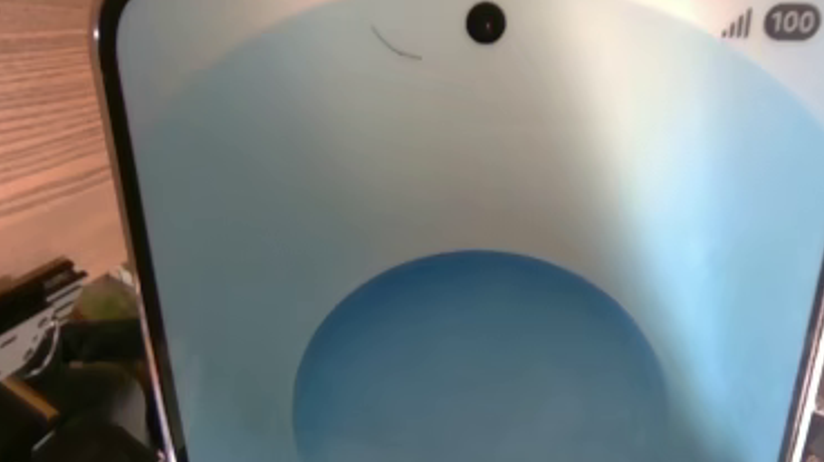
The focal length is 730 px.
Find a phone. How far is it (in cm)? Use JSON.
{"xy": [487, 168], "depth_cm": 6.9}
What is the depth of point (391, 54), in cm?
6.5
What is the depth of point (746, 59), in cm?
6.4
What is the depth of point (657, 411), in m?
0.078
